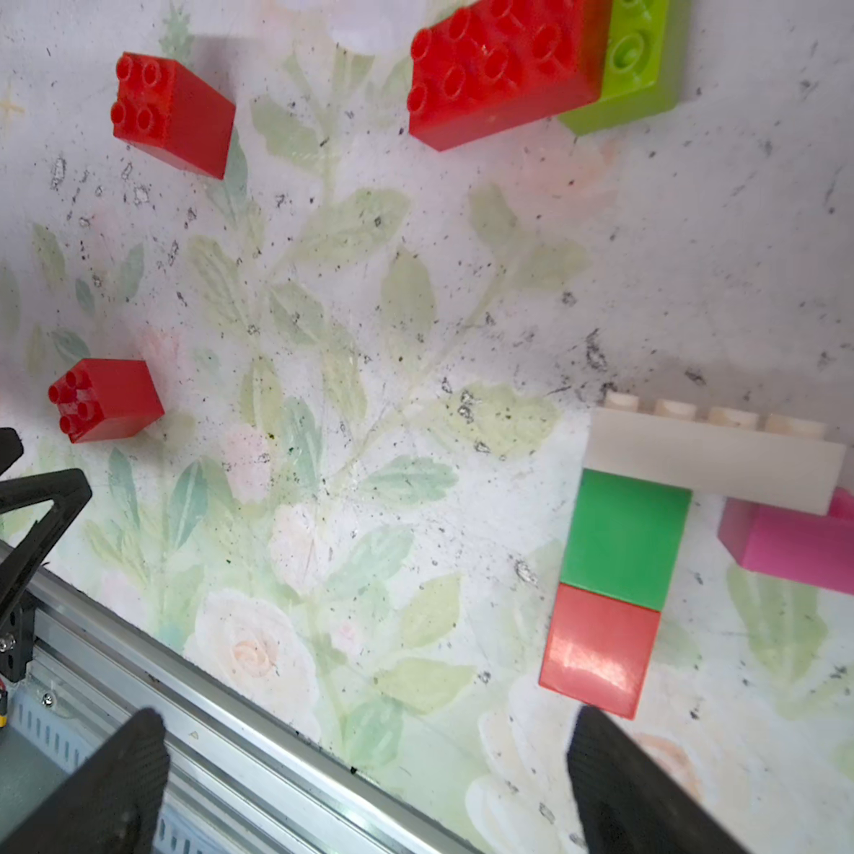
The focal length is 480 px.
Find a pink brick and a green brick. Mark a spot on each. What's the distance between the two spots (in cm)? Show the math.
Pink brick: at (829, 551), depth ≈ 13.6 cm
Green brick: at (632, 515), depth ≈ 15.6 cm
Difference in the image plane ≈ 4.5 cm
Depth difference = 15.6 - 13.6 = 2.0 cm
Total distance = √(difference in the image plane² + depth difference²) = √(4.5² + 2.0²) = 4.9 cm
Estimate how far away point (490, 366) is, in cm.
19.8
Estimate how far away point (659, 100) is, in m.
0.150
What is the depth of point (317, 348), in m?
0.231
